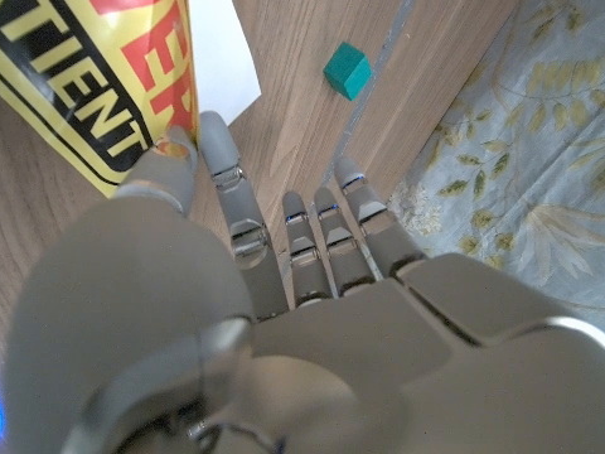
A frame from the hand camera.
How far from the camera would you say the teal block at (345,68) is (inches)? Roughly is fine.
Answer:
approx. 9 in
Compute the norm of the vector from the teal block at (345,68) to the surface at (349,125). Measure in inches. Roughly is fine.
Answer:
approx. 4 in
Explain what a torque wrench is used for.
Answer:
A torque wrench is used to tighten bolts or nuts to a specific torque.
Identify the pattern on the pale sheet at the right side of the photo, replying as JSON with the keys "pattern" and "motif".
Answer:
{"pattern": "floral", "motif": "leaves and flowers"}
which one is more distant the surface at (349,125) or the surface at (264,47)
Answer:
the surface at (349,125)
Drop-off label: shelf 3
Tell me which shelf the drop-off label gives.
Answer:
Shelf 3
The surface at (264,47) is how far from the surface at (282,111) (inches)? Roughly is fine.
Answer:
approx. 2 in
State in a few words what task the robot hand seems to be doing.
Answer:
Grasping a yellow printed package
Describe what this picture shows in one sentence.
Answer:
A grey robotic hand reaches over a wood-grain surface, with its thumb and a finger at a yellow, red and black printed package, while a small teal block and a floral-patterned cloth or sheet are nearby.
